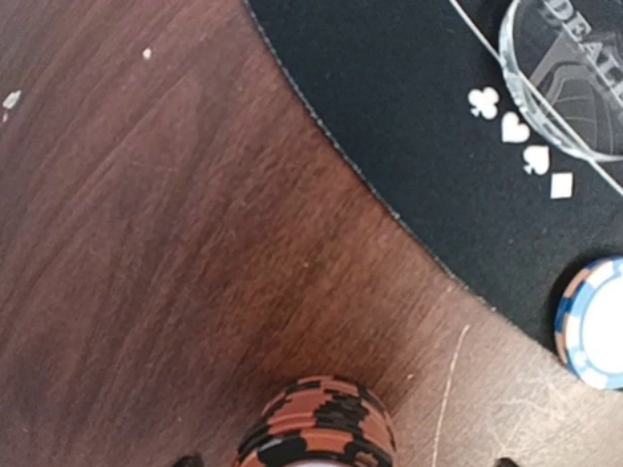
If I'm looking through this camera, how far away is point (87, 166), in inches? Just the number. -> 5.0
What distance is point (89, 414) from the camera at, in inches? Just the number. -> 5.1
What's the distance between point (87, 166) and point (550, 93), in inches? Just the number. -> 5.4
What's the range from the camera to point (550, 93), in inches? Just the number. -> 4.3
